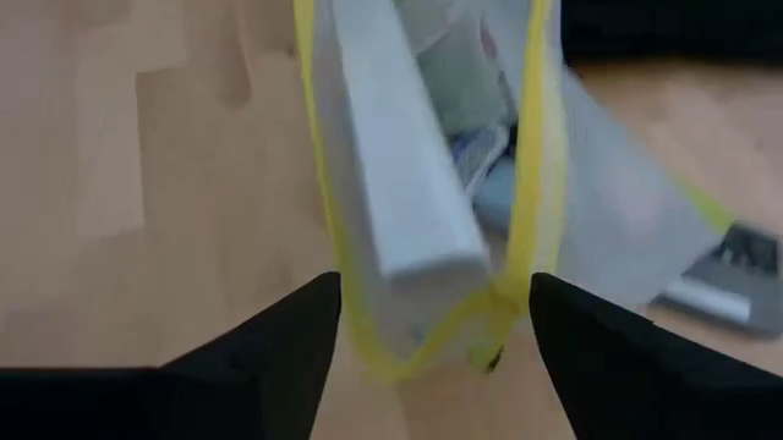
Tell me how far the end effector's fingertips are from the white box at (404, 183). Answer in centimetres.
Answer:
approximately 4.1 centimetres
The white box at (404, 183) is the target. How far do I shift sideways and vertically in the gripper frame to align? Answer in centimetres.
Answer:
0.7 centimetres left and 2.0 centimetres up
